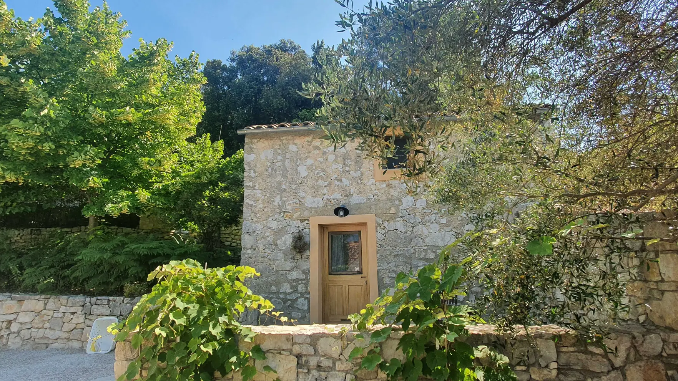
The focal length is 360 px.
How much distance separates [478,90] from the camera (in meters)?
2.58

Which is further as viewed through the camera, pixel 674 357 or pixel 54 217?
pixel 54 217

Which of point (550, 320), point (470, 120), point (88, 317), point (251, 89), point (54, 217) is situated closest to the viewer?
point (550, 320)

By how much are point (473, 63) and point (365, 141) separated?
986 millimetres

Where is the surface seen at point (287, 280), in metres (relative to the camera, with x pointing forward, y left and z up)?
(6.10, 0.86, -1.52)

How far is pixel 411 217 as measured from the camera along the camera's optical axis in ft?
19.9

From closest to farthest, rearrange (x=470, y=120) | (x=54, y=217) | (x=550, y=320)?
(x=550, y=320)
(x=470, y=120)
(x=54, y=217)

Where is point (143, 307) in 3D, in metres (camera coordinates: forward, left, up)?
(2.78, 1.48, -0.89)

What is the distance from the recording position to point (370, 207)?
6.18m

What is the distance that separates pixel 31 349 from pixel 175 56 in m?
6.51

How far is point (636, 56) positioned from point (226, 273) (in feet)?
11.7

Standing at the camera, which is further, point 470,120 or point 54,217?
point 54,217

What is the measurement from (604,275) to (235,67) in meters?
16.7

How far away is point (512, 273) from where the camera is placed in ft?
7.78

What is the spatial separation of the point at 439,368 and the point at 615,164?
188cm

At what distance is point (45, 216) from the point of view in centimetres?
908

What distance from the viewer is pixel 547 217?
2.37 meters

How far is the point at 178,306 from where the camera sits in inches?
107

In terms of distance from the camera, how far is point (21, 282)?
7.15m

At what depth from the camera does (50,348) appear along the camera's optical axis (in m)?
6.47

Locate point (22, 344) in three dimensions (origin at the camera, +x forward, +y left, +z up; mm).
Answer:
(6584, 5641, -2744)

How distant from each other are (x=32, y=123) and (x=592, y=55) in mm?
7688

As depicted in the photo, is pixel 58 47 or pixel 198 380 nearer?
pixel 198 380
